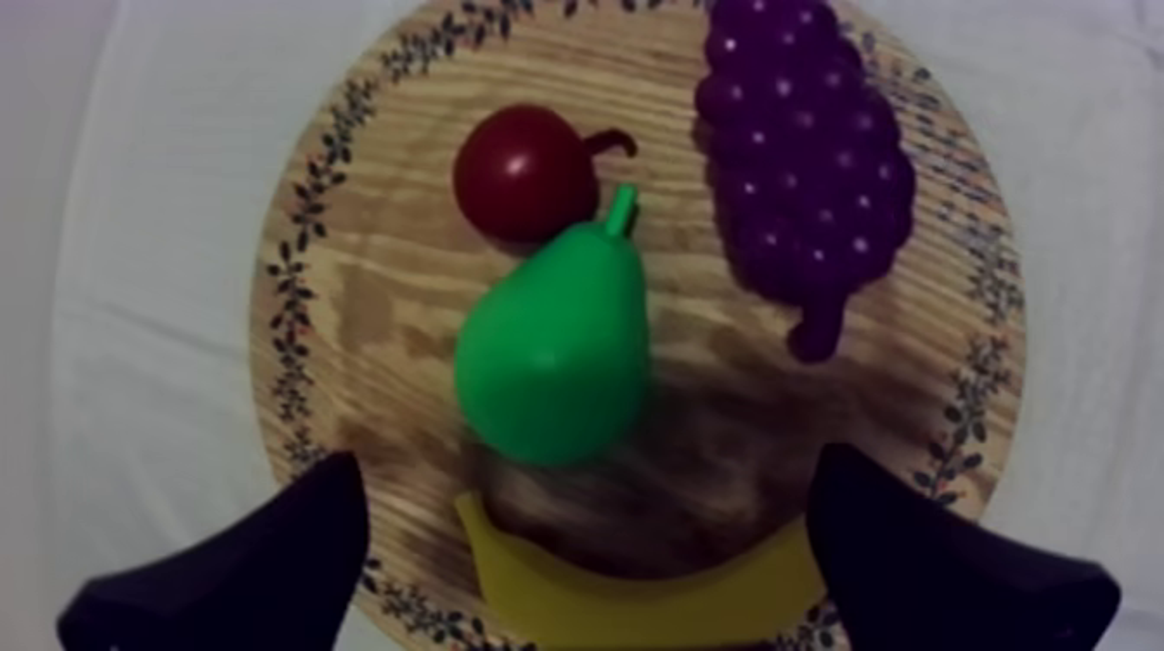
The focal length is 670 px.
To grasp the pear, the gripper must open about 6.2 cm.
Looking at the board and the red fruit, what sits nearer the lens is the red fruit.
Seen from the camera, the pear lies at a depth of 20.4 cm.
